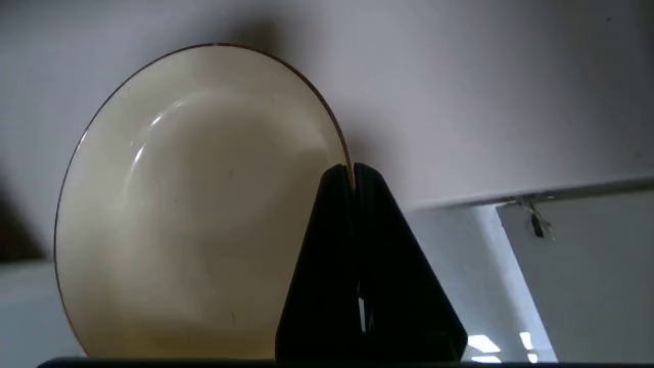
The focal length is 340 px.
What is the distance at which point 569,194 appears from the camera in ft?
0.60

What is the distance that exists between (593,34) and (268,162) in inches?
7.50

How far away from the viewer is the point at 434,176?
0.637 ft

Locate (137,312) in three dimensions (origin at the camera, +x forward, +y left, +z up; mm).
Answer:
(161, 92, -62)

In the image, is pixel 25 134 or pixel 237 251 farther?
pixel 25 134

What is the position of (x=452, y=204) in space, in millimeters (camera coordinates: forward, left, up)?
(191, -71, -11)

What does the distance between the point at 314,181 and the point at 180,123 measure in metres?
0.08

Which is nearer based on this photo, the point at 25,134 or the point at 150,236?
the point at 150,236

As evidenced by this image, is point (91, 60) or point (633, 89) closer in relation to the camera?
point (633, 89)

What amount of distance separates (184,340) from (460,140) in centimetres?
17.9

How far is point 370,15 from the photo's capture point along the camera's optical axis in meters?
0.21

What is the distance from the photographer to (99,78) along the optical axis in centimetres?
24.6

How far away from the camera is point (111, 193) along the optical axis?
0.17m

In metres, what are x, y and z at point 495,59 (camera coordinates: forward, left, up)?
(0.193, -0.097, 0.073)

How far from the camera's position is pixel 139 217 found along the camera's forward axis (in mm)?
170

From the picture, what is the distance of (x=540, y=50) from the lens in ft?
0.62

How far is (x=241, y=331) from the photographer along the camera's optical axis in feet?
0.52

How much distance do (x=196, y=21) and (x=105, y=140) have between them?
4.56 inches

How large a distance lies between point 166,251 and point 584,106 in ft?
0.77

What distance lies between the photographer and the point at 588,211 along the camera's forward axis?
7.17 inches

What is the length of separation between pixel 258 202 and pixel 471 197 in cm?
11.9
